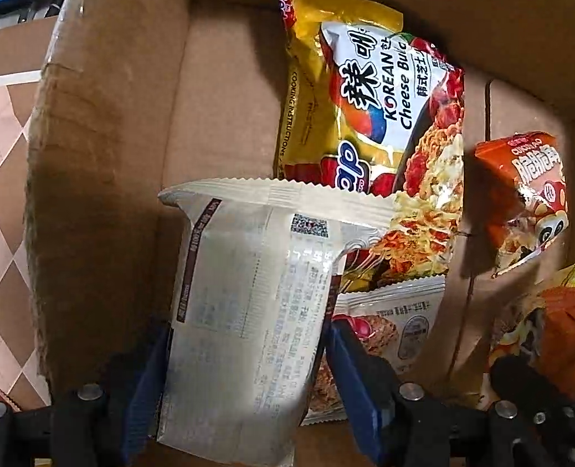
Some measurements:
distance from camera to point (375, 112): 141 millimeters
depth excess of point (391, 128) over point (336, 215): 36 millimeters
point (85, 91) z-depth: 79 millimeters
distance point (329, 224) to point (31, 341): 207 millimeters
